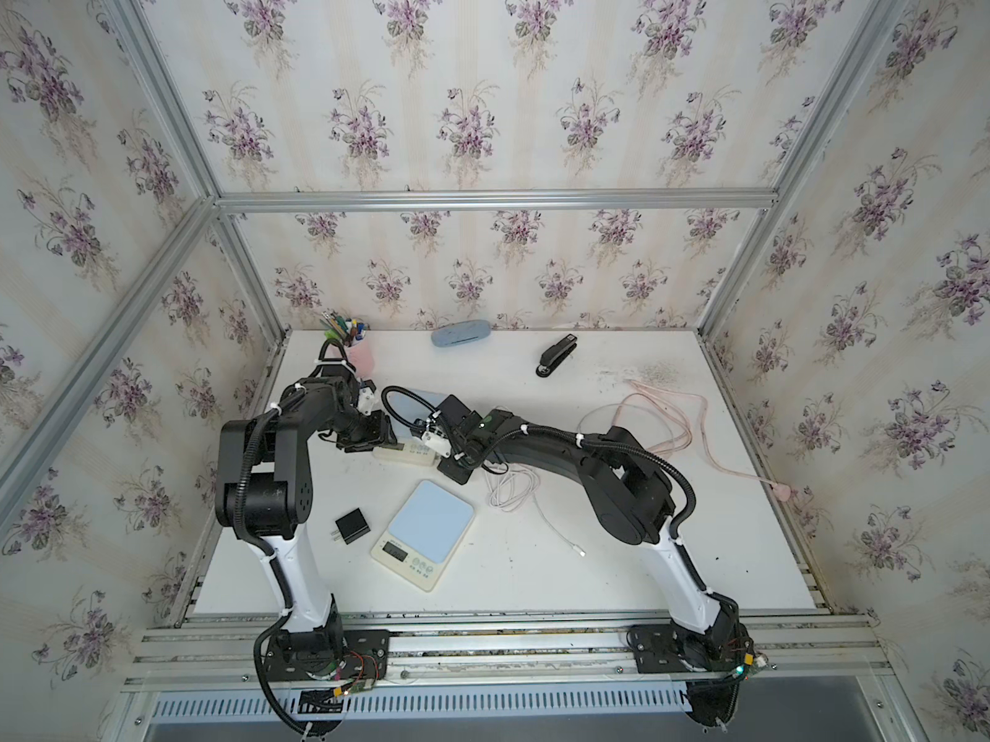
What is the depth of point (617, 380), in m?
1.122
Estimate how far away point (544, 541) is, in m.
0.870
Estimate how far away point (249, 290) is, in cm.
110.0
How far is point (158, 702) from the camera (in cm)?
70.3
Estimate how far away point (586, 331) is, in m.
1.253
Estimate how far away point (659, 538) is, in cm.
57.8
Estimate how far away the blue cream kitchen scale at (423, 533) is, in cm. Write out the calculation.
Real size ≈ 17.8 cm
Endpoints: (398, 576), (448, 490)
Size in the image = √((448 − 398)² + (576 − 490)²) = 99 px
Focal length ≈ 450 px
Distance from the camera = focal length × real size / size in the image = 450 × 17.8 / 99 = 80.9 cm
